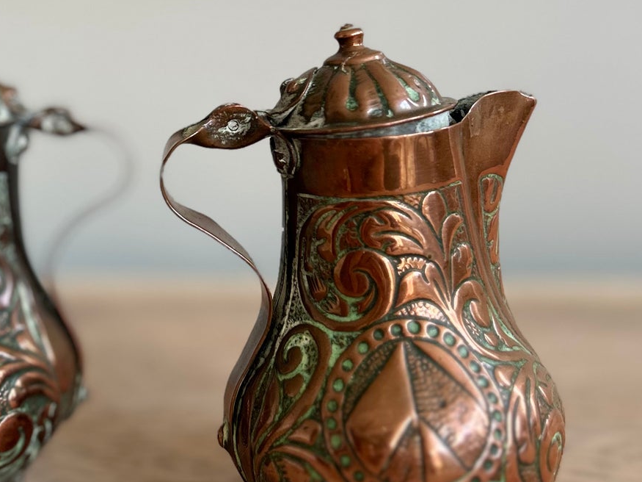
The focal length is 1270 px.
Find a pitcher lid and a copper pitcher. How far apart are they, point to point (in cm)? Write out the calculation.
Pitcher lid: pixel (355, 92), depth ≈ 24.5 cm
Copper pitcher: pixel (386, 333), depth ≈ 24.2 cm
Gap across the image ≈ 4.6 cm
Depth gap = 24.5 - 24.2 = 0.3 cm
Straight-line distance = √(gap across the image² + depth gap²) = √(4.6² + 0.3²) = 4.6 cm
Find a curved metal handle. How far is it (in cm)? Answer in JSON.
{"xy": [224, 139], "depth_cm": 25.4}
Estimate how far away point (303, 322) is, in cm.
25.1
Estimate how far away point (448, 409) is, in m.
0.235
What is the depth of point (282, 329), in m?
0.255
